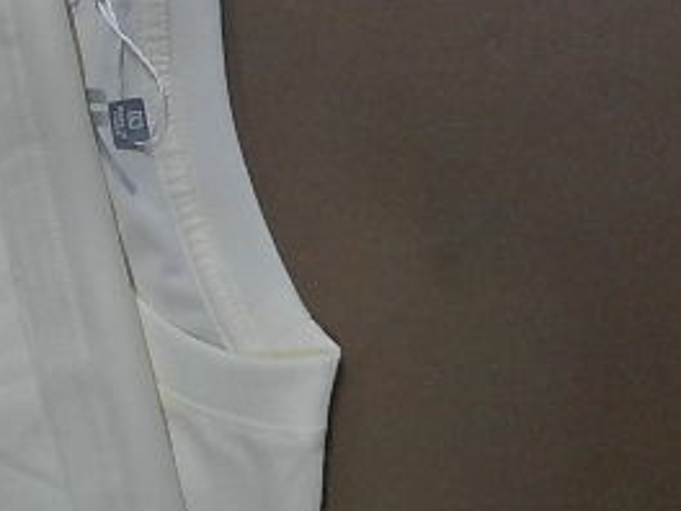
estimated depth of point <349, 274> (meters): 0.36
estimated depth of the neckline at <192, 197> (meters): 0.37
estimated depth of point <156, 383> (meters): 0.37
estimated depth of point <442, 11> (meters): 0.34
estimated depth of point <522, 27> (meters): 0.34
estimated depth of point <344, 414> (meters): 0.36
